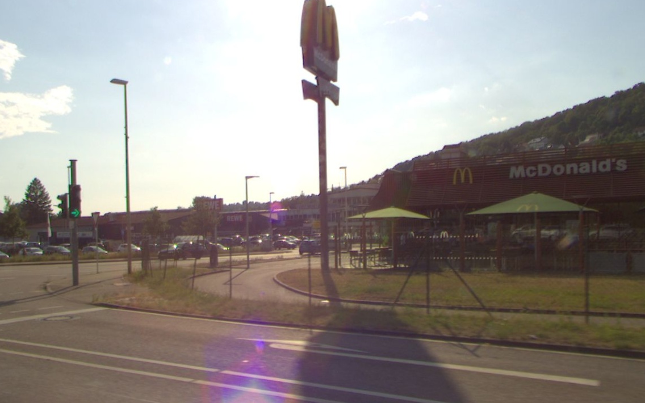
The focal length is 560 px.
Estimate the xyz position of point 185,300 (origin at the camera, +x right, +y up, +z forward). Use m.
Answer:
(-3.21, -2.23, 12.71)

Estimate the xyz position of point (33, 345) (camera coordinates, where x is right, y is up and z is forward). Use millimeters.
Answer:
(-4227, -2018, 7641)

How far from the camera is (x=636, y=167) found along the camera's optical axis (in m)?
30.7

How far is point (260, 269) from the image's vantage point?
29.7 metres

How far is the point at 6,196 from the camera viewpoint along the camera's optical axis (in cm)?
4313

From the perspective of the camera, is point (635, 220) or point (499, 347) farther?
point (635, 220)

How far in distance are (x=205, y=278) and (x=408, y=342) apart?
16746mm

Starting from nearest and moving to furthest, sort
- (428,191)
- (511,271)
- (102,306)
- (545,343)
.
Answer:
(545,343) → (102,306) → (511,271) → (428,191)

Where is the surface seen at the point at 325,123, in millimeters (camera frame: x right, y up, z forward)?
(63, 3401, 25735)

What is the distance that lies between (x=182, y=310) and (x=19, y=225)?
3876 centimetres

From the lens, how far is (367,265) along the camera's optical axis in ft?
87.6

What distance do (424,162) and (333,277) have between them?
49.8 feet

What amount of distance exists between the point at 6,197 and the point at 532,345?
148ft

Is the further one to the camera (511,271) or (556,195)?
(556,195)

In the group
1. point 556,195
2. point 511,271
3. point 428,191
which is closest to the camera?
point 511,271

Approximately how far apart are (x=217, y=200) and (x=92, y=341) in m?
65.1

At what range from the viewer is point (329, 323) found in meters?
9.50

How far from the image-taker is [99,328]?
9217 mm

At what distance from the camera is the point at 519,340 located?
8245mm

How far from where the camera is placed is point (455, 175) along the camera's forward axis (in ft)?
112

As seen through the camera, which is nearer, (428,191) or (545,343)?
(545,343)

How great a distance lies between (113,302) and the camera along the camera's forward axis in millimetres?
12737

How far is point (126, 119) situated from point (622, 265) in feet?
66.2
